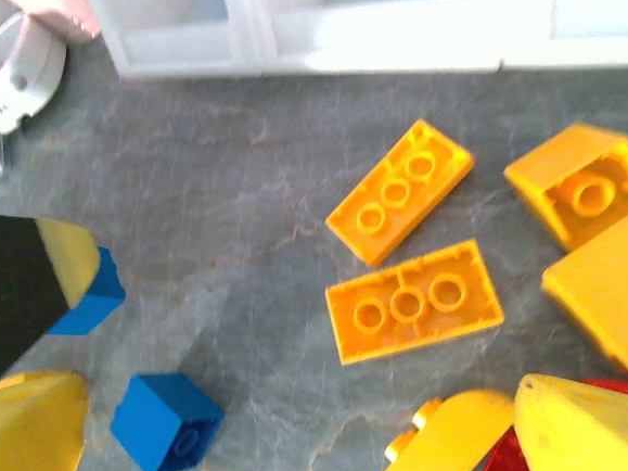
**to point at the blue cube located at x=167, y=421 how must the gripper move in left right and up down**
6 cm left; 9 cm down

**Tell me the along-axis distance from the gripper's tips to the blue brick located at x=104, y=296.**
About 9 cm

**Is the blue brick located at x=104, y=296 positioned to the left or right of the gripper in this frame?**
Left

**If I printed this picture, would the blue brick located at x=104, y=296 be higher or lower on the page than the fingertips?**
Higher

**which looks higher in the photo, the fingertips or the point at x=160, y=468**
The fingertips

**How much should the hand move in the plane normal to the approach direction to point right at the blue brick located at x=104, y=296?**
9 cm left; 4 cm down

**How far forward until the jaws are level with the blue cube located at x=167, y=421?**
About 7 cm

